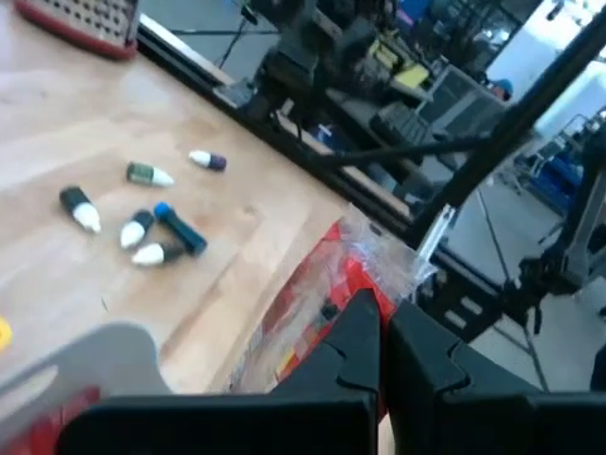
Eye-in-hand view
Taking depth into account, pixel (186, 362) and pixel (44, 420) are 11.3 cm apart.
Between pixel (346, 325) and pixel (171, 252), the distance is 33.7 cm.
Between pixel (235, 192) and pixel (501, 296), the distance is 53.8 cm.
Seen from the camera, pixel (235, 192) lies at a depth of 56.0 cm.
